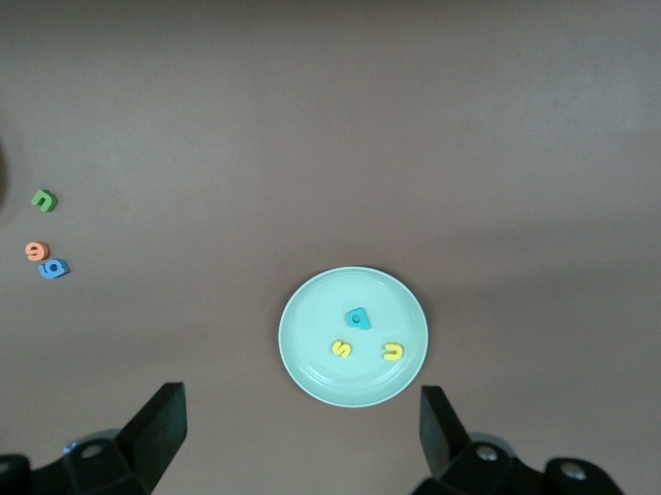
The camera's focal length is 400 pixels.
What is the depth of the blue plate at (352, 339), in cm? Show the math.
Real size: about 19.6 cm
Opposite edges: (279, 337), (427, 337)
Apparent size = 427 - 279 = 148 px
Distance = focal length * real size / apparent size = 400 * 19.6 / 148 = 53.0 cm
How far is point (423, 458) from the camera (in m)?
0.58
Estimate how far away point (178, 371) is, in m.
0.57
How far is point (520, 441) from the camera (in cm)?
57.5
